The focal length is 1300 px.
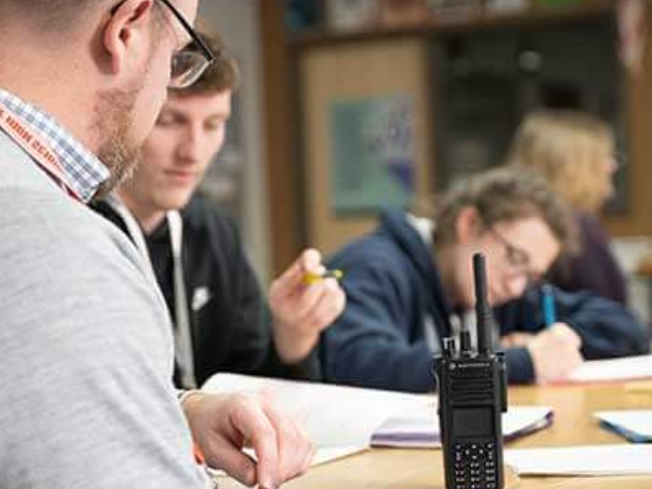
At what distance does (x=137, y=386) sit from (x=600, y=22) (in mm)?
6615

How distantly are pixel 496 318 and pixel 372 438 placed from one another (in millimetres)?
1253

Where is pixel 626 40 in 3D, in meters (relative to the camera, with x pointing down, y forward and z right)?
(-1.11, 7.06, 1.63)

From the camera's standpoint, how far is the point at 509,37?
746 cm

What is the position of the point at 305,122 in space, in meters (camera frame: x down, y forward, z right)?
(-0.76, 8.19, -0.13)

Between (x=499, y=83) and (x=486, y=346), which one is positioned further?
(x=499, y=83)

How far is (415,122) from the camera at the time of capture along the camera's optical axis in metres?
7.83

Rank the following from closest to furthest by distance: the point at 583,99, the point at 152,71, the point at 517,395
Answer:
the point at 152,71, the point at 517,395, the point at 583,99

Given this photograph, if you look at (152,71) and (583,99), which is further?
(583,99)

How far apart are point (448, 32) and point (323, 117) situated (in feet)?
3.28

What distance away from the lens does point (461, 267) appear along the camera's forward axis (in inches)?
105

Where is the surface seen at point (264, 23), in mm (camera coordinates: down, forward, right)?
(-1376, 8142, -385)

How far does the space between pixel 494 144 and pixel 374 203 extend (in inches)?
33.6

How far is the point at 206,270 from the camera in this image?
2467 millimetres

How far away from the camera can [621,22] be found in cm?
707

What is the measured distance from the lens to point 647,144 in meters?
7.06

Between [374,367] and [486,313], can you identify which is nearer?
[486,313]

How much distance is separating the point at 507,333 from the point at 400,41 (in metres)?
5.11

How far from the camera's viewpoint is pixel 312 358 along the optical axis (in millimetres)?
2291

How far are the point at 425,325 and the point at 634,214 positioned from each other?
4660mm

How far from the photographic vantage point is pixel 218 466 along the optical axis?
1334 mm

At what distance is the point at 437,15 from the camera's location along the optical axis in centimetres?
759

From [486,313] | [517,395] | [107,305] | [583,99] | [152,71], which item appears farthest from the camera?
[583,99]
